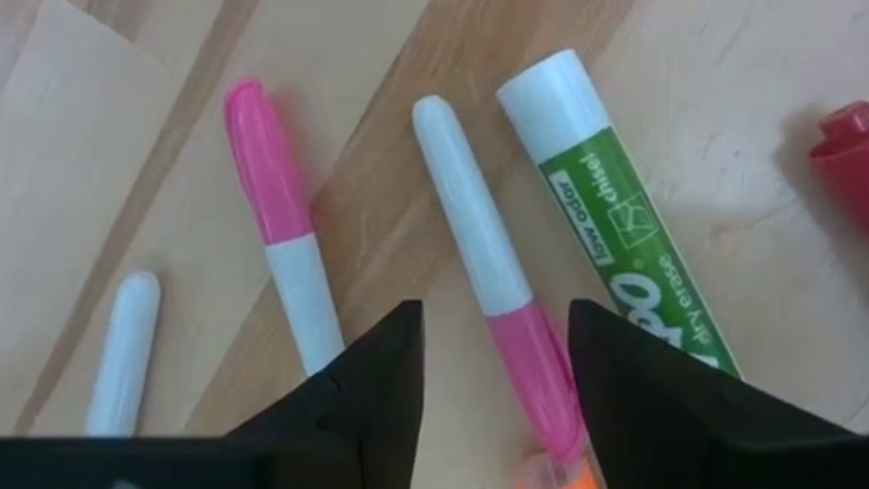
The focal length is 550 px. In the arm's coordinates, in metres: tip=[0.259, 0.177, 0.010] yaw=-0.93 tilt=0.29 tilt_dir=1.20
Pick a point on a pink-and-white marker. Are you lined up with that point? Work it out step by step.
Pink-and-white marker: at (485, 280)
Where the gripper would land: (500, 302)
Error right in the image ~ -0.003 m
Error up in the image ~ 0.005 m
Image right, in the arm's axes = (cos(yaw), sin(yaw)) = (cos(-0.93), sin(-0.93)) = (0.598, -0.802)
Image up, in the arm's axes = (-sin(yaw), cos(yaw)) = (0.802, 0.598)
Move = error right * image right + error up * image up = -0.003 * (0.598, -0.802) + 0.005 * (0.802, 0.598) = (0.002, 0.005) m
Target = tip + move = (0.259, 0.177) + (0.002, 0.005) = (0.261, 0.182) m
Length of the move = sqrt(0.002**2 + 0.005**2) = 0.005 m
Lined up (within 0.02 m)? 0.005 < 0.02, so yes
